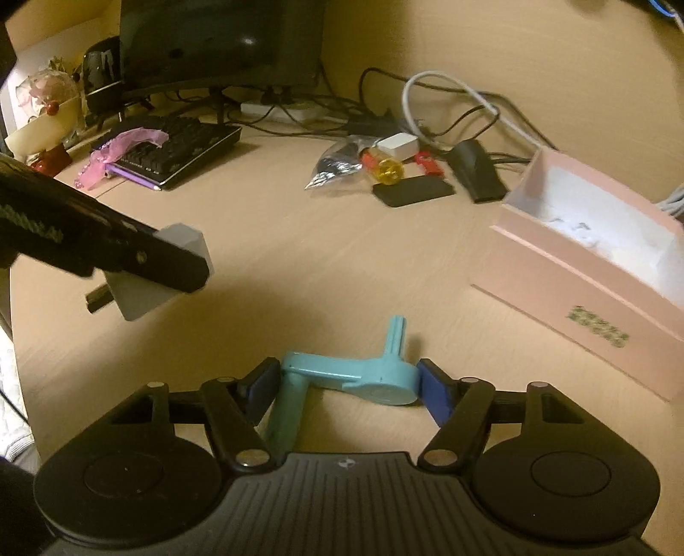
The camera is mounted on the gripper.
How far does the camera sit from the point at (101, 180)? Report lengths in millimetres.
approx. 372 millimeters
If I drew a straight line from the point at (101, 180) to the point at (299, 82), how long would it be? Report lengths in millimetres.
approx. 345 millimeters
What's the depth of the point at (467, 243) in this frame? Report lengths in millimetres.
approx. 258 millimeters
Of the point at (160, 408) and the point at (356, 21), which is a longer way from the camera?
the point at (356, 21)
